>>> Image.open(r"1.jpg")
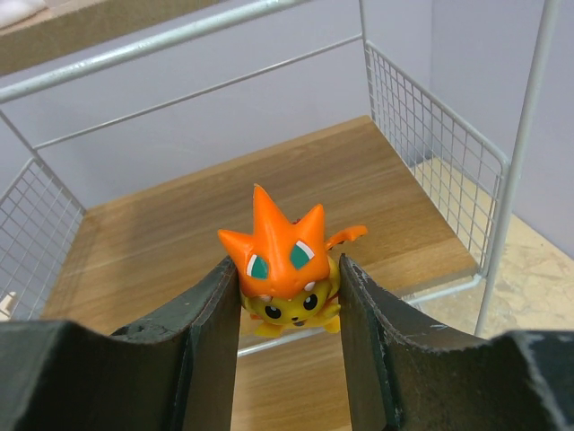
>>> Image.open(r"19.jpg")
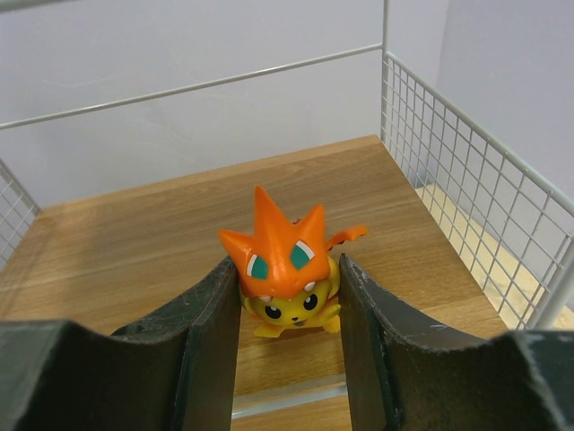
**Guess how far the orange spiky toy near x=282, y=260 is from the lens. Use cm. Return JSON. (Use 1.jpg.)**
{"result_cm": 11.9}

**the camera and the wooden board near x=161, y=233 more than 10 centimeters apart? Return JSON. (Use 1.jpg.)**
{"result": true}

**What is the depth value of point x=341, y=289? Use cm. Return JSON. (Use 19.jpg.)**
{"result_cm": 10.3}

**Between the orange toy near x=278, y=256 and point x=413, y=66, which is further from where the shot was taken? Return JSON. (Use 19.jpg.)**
{"result": "point x=413, y=66"}

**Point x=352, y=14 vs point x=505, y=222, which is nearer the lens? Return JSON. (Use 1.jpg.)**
{"result": "point x=505, y=222"}

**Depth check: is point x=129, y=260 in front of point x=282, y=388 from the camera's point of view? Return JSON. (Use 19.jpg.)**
{"result": false}

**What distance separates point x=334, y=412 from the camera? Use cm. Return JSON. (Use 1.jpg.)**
{"result_cm": 37.9}

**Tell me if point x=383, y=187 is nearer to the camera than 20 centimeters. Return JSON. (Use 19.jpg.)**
{"result": false}

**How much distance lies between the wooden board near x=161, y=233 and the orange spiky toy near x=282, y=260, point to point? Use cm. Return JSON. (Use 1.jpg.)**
{"result_cm": 19.5}

